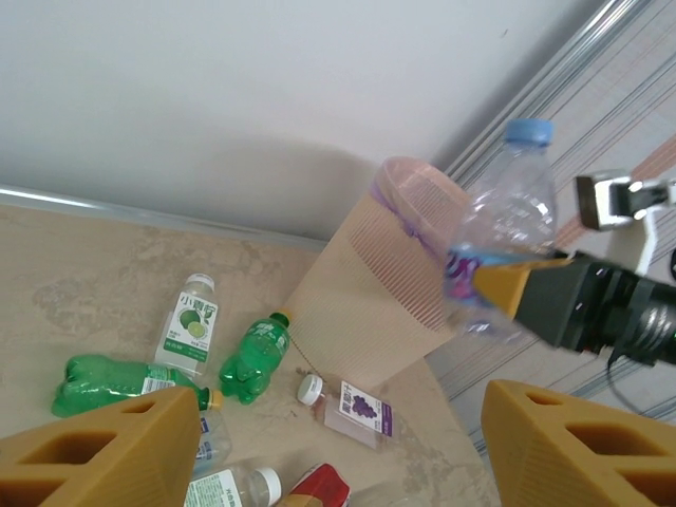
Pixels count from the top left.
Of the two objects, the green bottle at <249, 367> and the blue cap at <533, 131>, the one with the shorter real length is the blue cap.
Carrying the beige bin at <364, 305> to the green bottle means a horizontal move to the left in the frame.
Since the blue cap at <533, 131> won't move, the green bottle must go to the right in the image to meet it.
